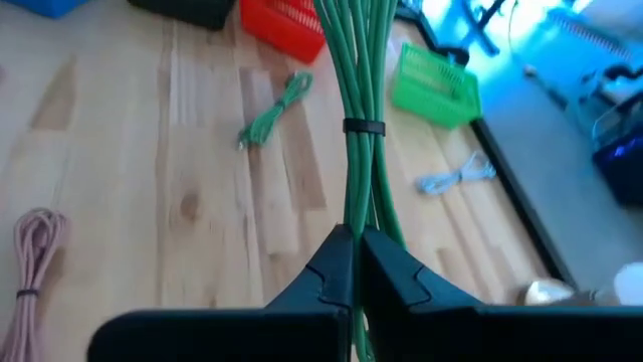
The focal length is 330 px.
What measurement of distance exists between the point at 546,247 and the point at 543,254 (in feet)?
0.038

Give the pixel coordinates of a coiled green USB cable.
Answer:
[359,81]

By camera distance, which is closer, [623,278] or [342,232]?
[342,232]

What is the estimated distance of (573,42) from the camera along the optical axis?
3.612 m

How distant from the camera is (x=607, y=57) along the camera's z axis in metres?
3.395

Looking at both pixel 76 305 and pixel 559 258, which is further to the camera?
pixel 559 258

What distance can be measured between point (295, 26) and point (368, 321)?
1.574ft

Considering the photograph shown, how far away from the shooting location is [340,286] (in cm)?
6.5

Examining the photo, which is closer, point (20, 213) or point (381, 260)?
point (381, 260)

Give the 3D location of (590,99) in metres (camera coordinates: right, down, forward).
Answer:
(2.440, -0.764, 2.994)

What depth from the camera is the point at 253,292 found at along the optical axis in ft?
1.039

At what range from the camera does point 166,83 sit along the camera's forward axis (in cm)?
41.0

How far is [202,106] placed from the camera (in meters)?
0.412

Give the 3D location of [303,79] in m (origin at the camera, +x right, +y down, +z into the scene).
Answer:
(-0.036, -0.150, 0.481)

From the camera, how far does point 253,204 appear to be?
14.37 inches

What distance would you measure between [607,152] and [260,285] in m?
2.977

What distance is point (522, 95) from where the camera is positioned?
263.0 cm

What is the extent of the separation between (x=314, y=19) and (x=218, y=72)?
0.712 feet
